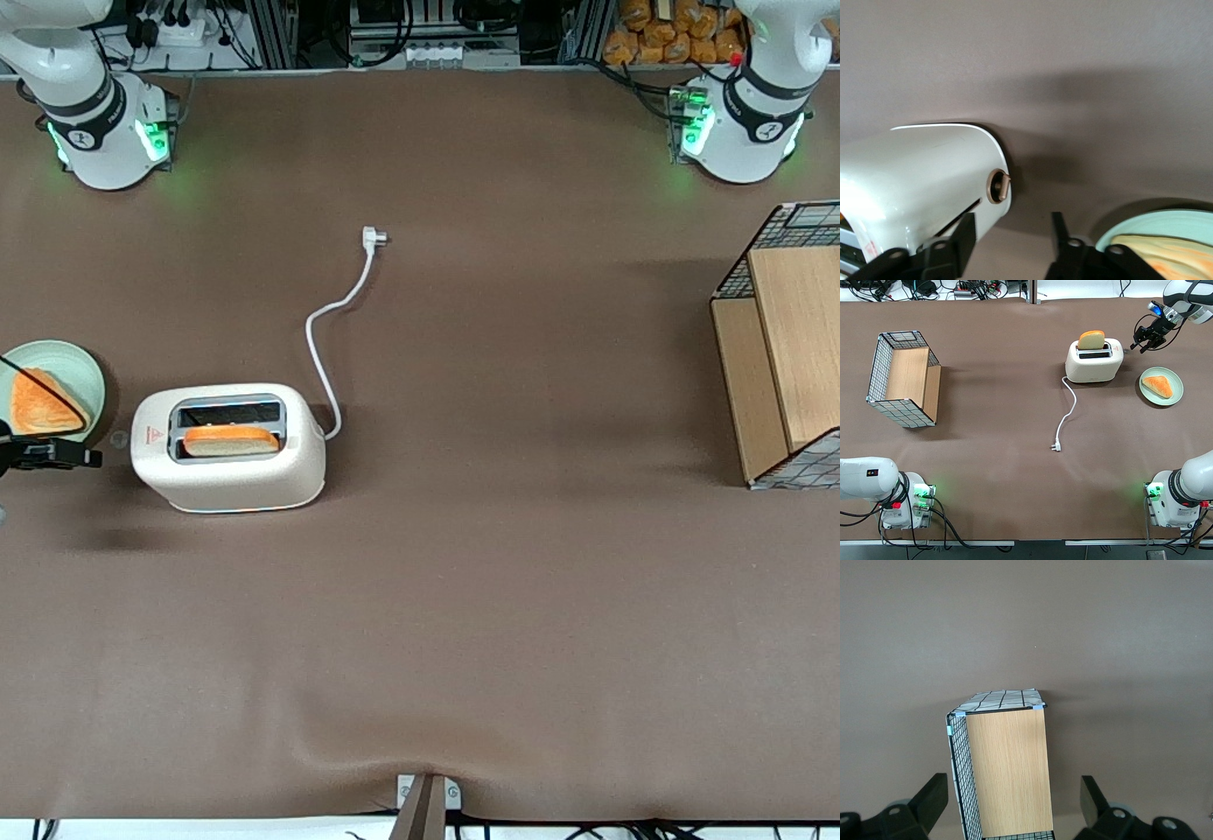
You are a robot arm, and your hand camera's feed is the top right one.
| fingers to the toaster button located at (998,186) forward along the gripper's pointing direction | 10 cm |
